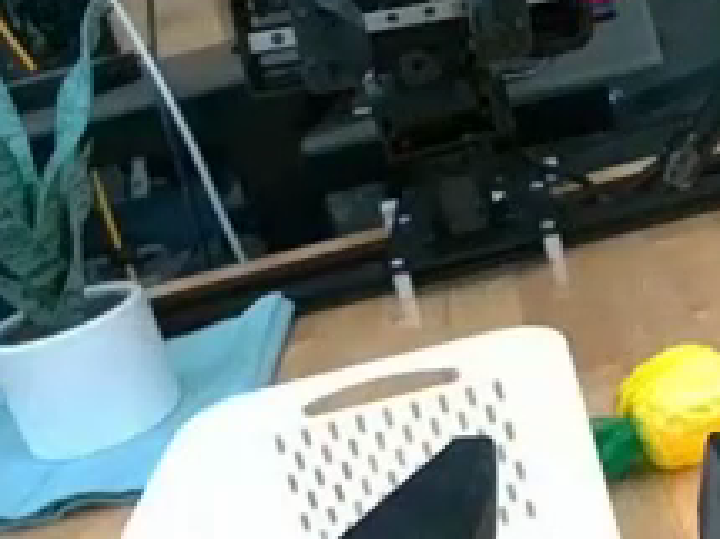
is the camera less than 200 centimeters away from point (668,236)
Yep
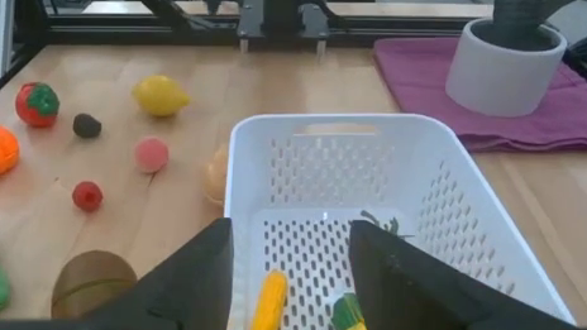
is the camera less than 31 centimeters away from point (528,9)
Nope
